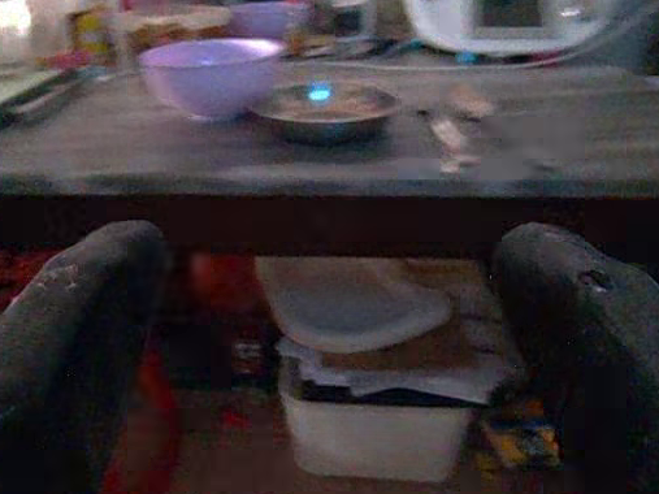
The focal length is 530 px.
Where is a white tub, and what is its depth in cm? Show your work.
Pixel: (378, 408)
Edges: (286, 412), (458, 458)
Span in the image = sqrt((458 - 286)**2 + (458 - 412)**2) = 178 px
True span ~ 28.0 cm
Depth = focal length * true span / span in the image = 530 * 28.0 / 178 = 83.4 cm
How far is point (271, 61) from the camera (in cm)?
47.3
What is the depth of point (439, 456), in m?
0.818
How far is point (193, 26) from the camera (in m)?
0.698
